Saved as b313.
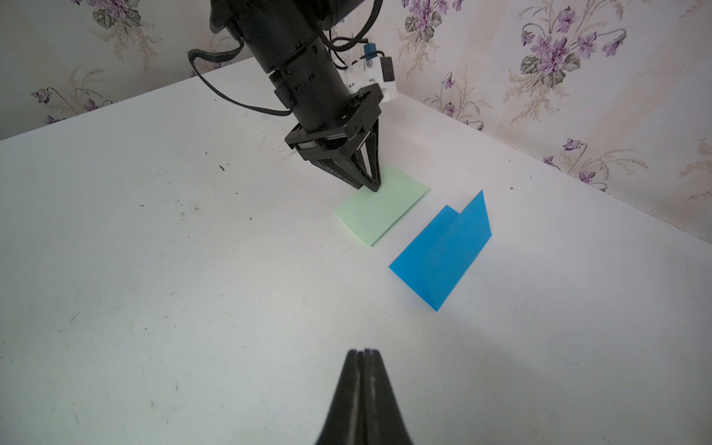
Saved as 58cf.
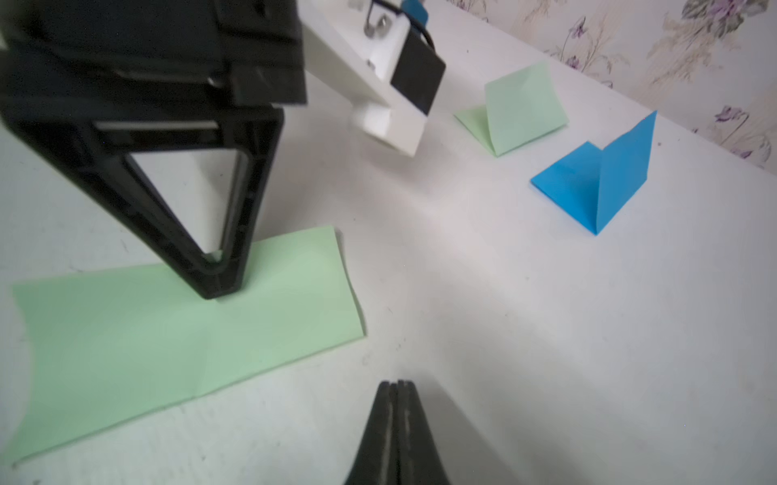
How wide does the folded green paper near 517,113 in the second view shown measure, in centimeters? 6.2
